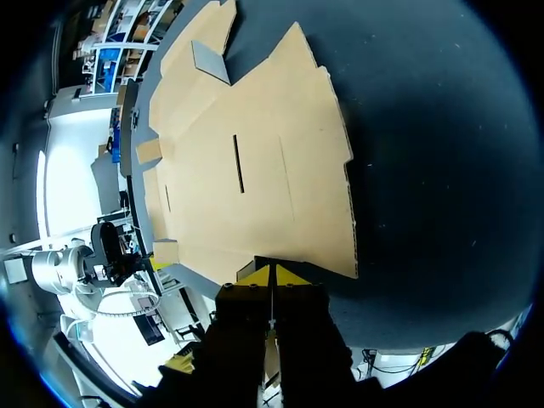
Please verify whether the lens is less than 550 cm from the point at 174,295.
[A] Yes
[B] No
A
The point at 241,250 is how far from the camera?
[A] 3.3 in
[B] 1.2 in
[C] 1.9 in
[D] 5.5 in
D
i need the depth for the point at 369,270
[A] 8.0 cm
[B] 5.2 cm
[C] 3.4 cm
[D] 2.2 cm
A
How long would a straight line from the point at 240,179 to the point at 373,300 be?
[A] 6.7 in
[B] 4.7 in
B
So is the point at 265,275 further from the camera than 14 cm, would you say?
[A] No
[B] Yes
A
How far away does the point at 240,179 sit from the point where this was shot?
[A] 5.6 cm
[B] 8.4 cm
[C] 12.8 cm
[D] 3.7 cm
C
